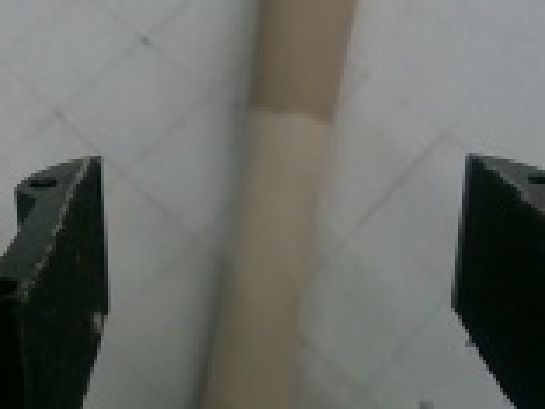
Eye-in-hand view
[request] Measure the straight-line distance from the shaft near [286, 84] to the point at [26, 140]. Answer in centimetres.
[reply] around 5.2 cm
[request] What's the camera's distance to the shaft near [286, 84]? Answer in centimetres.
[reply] around 14.7 cm
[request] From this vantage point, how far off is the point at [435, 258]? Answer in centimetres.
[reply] around 13.7 cm
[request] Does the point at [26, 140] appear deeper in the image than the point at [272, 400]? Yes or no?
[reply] yes
